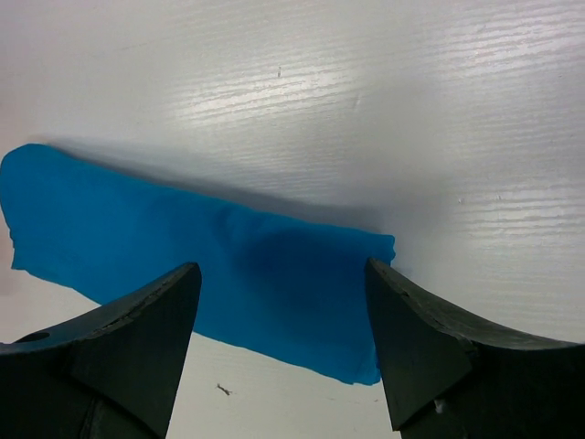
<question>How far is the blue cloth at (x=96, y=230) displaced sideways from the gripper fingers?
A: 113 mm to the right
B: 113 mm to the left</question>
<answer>B</answer>
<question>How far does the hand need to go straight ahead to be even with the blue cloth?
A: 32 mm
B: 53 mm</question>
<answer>B</answer>
